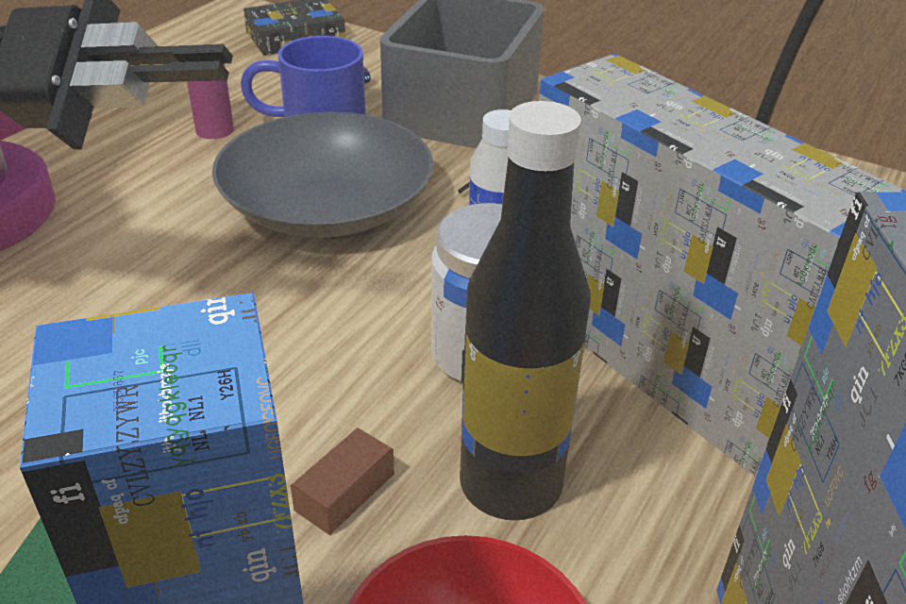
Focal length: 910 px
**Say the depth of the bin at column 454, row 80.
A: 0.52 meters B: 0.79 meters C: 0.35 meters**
B: 0.79 meters

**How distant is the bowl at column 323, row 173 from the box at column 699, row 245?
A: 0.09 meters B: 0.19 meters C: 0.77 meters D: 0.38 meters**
D: 0.38 meters

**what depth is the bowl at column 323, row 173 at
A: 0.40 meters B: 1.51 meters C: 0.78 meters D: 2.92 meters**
C: 0.78 meters

